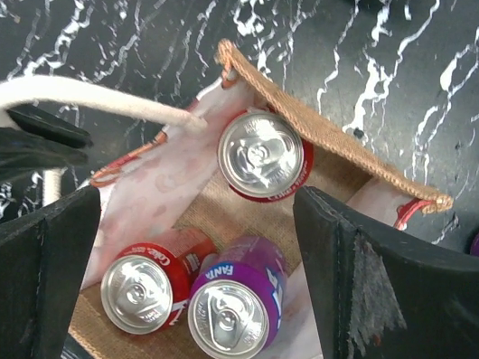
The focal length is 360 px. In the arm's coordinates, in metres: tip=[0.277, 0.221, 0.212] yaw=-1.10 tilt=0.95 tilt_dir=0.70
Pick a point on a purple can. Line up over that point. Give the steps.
Purple can: pixel (235, 312)
Going straight down, the gripper lands at: (239, 183)
Offset right in the image ~ -0.003 m
Offset up in the image ~ -0.083 m
Image right, in the arm's axes = (cos(yaw), sin(yaw)) = (cos(-1.10), sin(-1.10)) = (0.454, -0.891)
Image up, in the arm's axes = (-sin(yaw), cos(yaw)) = (0.891, 0.454)
Move = offset right * image right + offset up * image up = -0.003 * (0.454, -0.891) + (-0.083) * (0.891, 0.454) = (-0.075, -0.035) m
New position = tip + move = (0.277, 0.221) + (-0.075, -0.035) = (0.202, 0.186) m
Distance to move = sqrt((-0.075)**2 + (-0.035)**2) = 0.083 m
Lined up to begin with (within 0.02 m)? 0.083 >= 0.02, so no
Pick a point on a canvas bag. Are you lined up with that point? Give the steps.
Canvas bag: pixel (168, 184)
Going straight down, the gripper lands at: (239, 183)
Offset right in the image ~ -0.073 m
Offset up in the image ~ -0.005 m
Image right, in the arm's axes = (cos(yaw), sin(yaw)) = (cos(-1.10), sin(-1.10)) = (0.454, -0.891)
Image up, in the arm's axes = (-sin(yaw), cos(yaw)) = (0.891, 0.454)
Move = offset right * image right + offset up * image up = -0.073 * (0.454, -0.891) + (-0.005) * (0.891, 0.454) = (-0.038, 0.063) m
New position = tip + move = (0.277, 0.221) + (-0.038, 0.063) = (0.239, 0.284) m
Distance to move = sqrt((-0.038)**2 + 0.063**2) = 0.074 m
Lined up (within 0.02 m)? 0.074 >= 0.02, so no
